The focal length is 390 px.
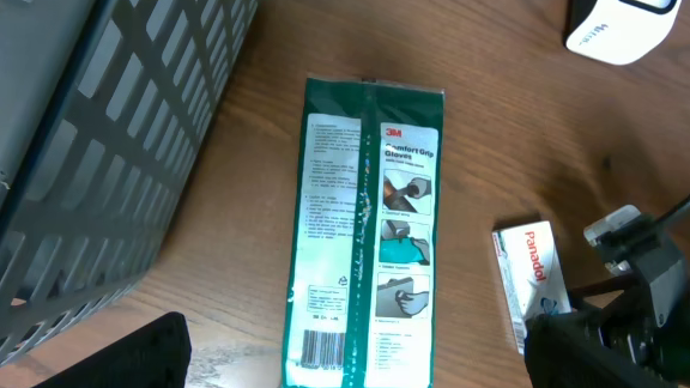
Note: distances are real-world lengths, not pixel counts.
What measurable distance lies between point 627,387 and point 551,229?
0.375m

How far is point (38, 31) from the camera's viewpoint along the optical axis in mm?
103

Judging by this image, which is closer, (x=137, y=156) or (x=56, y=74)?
(x=56, y=74)

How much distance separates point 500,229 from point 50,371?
0.413m

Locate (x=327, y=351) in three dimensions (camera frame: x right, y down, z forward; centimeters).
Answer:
(-1.5, 13.4, 32.9)

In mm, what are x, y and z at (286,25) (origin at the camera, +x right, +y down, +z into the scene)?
(-58, -169, 393)

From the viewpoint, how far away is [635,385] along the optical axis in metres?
0.060

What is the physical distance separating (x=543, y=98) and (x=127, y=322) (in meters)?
0.463

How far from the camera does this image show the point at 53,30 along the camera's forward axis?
0.104 metres

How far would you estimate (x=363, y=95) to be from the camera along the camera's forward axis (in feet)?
1.263

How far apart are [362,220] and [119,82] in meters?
0.238

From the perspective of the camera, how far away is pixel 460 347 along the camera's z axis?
362 millimetres

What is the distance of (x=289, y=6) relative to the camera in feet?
1.302

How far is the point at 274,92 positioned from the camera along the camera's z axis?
378 mm

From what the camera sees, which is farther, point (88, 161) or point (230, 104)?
point (230, 104)

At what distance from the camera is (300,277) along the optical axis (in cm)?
34.1

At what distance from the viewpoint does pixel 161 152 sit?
223 mm

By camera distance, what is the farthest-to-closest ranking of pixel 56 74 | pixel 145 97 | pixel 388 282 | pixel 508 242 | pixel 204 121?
1. pixel 508 242
2. pixel 388 282
3. pixel 204 121
4. pixel 145 97
5. pixel 56 74

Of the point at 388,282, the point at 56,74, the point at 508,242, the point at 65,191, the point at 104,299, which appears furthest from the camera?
the point at 508,242

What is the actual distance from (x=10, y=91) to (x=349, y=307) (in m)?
0.281

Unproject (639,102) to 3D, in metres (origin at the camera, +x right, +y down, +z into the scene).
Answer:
(0.343, -0.107, 0.441)

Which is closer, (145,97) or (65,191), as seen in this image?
(65,191)

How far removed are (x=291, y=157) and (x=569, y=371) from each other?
0.317 m
